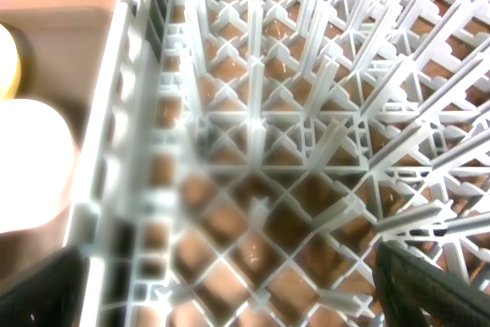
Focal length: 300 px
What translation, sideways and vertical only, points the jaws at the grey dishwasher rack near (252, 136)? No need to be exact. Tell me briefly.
That's 20 mm right and 2 mm up.
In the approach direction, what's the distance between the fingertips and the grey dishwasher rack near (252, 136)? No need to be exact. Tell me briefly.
Close to 122 mm.
